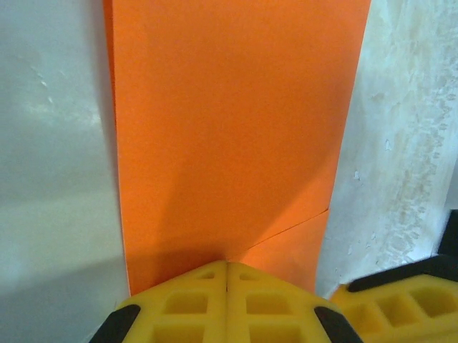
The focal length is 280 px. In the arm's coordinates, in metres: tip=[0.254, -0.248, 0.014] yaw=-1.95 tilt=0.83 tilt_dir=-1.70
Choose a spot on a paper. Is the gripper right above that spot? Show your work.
Paper: pixel (229, 128)
Spot straight below the gripper: (222, 273)
Gap right in the picture ≈ 0.001 m
Gap up in the picture ≈ 0.049 m
Picture right, in the arm's axes = (cos(yaw), sin(yaw)) = (cos(-1.95), sin(-1.95)) = (-0.370, -0.929)
Picture up, in the arm's axes = (-sin(yaw), cos(yaw)) = (0.929, -0.370)
Move = gap right × picture right + gap up × picture up = 0.001 × (-0.370, -0.929) + 0.049 × (0.929, -0.370) = (0.045, -0.019) m
New position = tip + move = (0.254, -0.248) + (0.045, -0.019) = (0.299, -0.267) m
Length of the move = √(0.045² + (-0.019)²) = 0.049 m
Lined up (within 0.02 m)? 0.049 ≥ 0.02, so no
